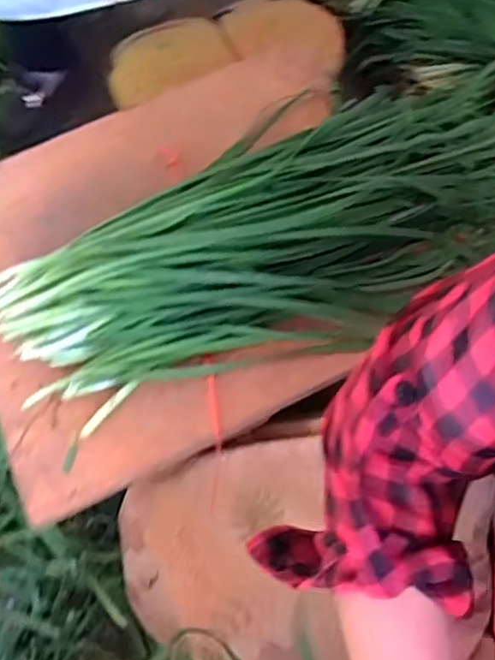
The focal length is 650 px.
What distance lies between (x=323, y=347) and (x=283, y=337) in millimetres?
36

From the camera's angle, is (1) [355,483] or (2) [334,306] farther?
(2) [334,306]

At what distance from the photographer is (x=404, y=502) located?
1.085 feet

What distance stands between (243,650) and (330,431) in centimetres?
29.7

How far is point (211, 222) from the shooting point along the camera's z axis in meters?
0.539

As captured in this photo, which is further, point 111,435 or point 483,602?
point 111,435

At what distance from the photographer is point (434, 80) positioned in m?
1.005

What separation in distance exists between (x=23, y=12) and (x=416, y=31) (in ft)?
1.929

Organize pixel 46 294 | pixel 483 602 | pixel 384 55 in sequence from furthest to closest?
pixel 384 55
pixel 46 294
pixel 483 602

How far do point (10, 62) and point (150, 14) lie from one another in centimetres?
28.2

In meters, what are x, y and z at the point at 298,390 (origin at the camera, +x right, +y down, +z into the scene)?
(0.044, 0.052, 0.554)

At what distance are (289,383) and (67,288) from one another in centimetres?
20.0

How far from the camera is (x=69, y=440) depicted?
570mm

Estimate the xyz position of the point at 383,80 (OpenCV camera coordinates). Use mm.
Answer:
(229, -421, 1078)

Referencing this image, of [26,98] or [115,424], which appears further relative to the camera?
[26,98]

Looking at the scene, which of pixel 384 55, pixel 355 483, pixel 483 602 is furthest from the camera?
pixel 384 55

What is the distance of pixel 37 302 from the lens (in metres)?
0.536

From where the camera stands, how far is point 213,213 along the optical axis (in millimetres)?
543

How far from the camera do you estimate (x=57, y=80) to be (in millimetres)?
1150

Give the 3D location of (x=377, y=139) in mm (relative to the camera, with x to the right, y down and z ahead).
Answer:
(117, -173, 578)

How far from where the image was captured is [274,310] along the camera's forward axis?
0.557 metres

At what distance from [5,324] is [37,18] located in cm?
59.7

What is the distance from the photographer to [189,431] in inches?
21.74
